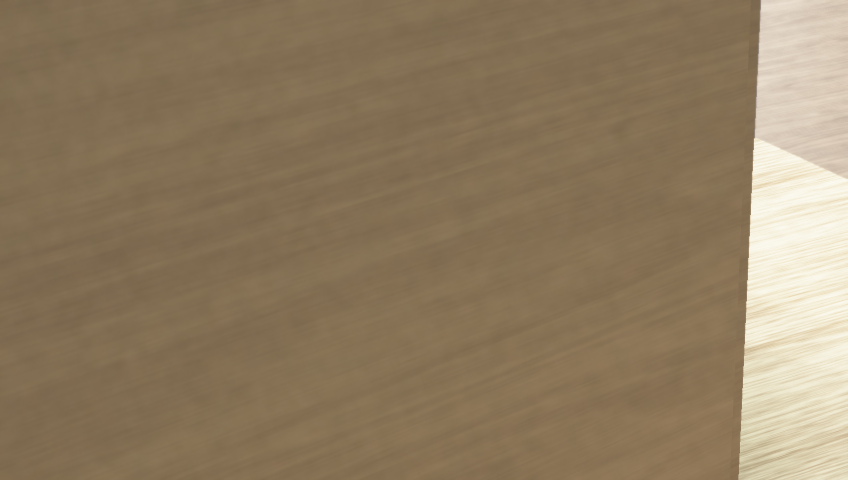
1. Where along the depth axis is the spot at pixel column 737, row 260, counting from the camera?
43.5cm.
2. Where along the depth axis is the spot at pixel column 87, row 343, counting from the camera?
31.7cm.
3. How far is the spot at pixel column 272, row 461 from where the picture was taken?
35.5cm.
